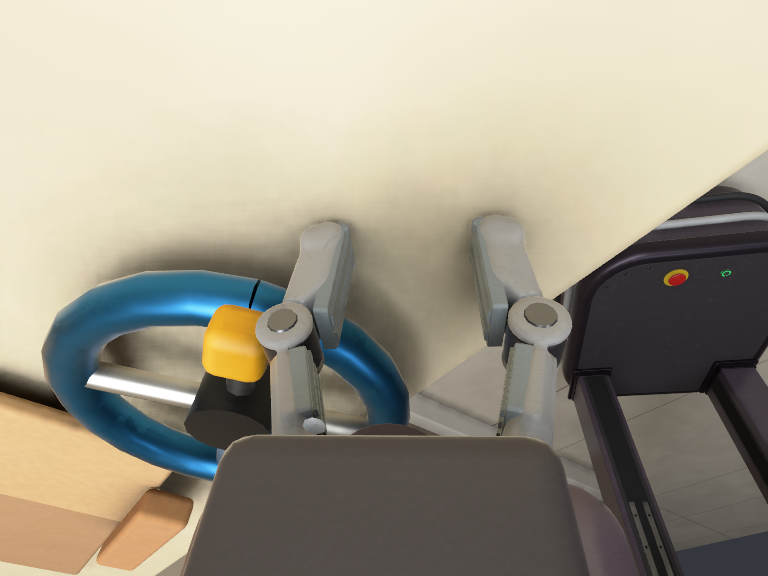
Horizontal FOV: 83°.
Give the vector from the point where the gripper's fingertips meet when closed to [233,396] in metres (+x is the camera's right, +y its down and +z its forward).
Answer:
(-0.058, 0.043, 0.027)

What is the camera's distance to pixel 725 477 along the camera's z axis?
2.188 metres

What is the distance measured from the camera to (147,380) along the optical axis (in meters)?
0.152

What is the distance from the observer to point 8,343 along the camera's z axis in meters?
0.174

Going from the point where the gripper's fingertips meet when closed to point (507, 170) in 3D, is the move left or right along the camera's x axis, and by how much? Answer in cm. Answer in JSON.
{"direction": "right", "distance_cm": 2.4}

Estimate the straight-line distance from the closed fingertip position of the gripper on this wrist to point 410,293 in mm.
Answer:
25

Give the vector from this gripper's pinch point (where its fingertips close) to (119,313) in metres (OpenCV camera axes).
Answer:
(-0.078, 0.014, -0.002)

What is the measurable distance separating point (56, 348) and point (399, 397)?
0.344 ft

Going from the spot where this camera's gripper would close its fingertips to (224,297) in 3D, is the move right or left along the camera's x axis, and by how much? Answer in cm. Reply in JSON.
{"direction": "left", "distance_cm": 4.9}

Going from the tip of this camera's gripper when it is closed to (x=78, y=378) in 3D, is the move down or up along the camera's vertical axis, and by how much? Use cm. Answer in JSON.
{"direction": "down", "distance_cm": 3.6}

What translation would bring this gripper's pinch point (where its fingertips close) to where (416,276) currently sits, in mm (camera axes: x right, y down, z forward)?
(3, 3, 18)

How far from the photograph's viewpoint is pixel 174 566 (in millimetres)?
1058

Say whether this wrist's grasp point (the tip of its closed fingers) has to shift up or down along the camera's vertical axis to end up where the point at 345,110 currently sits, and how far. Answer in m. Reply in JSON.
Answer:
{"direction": "up", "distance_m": 0.035}

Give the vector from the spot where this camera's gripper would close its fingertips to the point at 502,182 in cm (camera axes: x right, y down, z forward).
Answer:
(2.3, -2.1, -0.7)

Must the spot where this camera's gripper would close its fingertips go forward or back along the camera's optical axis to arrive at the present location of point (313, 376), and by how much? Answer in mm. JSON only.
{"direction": "back", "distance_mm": 31}

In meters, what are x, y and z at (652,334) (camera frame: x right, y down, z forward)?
(0.661, 0.115, 1.076)

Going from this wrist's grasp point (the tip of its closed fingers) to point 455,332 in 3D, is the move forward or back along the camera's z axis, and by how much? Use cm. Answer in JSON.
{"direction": "forward", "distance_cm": 3.6}

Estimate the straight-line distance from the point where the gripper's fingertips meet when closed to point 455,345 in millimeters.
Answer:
53

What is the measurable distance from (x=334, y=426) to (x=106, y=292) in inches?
3.46

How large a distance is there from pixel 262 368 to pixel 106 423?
98 mm
